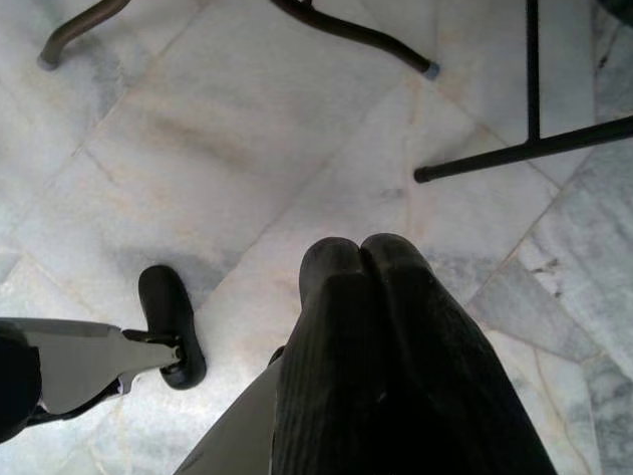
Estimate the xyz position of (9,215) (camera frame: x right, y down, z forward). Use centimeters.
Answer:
(-49.4, -3.6, 64.7)

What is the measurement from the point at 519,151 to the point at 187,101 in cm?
49.6

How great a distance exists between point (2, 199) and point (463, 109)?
2.488 feet

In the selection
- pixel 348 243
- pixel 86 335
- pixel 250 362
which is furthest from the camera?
pixel 250 362

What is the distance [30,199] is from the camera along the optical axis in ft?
2.121

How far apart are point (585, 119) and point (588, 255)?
8.80 inches

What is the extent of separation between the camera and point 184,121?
645mm

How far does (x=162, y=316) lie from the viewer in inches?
24.03

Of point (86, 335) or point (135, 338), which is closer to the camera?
point (86, 335)

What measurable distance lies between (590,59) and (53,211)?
0.912 m

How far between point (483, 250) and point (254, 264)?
0.367 metres

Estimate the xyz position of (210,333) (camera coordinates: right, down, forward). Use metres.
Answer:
(-0.167, 0.151, 0.637)

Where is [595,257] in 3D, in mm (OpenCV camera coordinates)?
(453, 32, 653)

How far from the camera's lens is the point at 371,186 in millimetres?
644

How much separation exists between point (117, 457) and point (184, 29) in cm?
69.0

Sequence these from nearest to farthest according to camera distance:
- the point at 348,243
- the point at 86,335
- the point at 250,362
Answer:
the point at 348,243, the point at 86,335, the point at 250,362

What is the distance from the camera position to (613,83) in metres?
0.660

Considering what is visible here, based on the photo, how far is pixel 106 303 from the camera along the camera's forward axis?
2.101 feet

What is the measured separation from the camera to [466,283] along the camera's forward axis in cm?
65.0

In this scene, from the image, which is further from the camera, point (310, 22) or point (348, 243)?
point (310, 22)

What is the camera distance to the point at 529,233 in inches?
25.69

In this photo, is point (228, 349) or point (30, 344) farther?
point (228, 349)

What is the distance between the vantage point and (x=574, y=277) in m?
0.653
